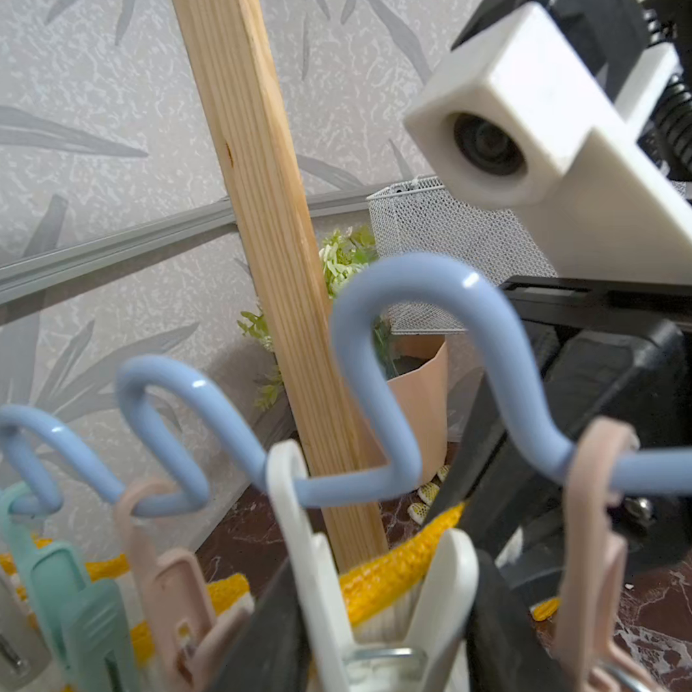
sideways and up-down gripper shift to the white clip @ <379, 681>	left 0.2cm and down 0.4cm
distance camera to the white clip @ <379, 681>	8.2cm
